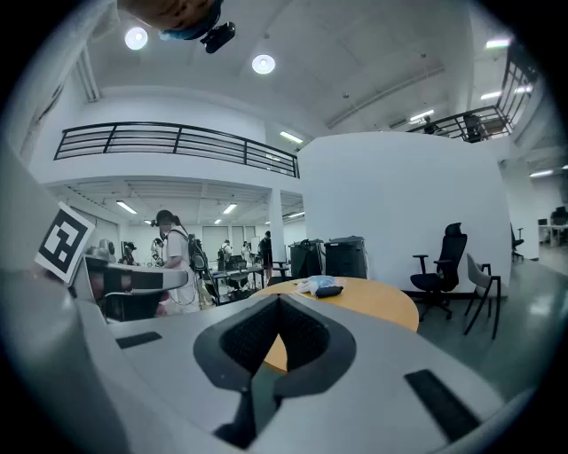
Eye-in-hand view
Q: Guess how far the table near 381,305 is from the lens. Answer in metres.
A: Maybe 0.55 metres.
Q: Kindly provide the distance between the spot at 308,223 and the table near 381,305. Answer in metres.
A: It comes to 2.84 metres.
Q: In this picture, how far from the camera is the spot at 366,301? Answer in metres.
A: The depth is 0.63 metres.
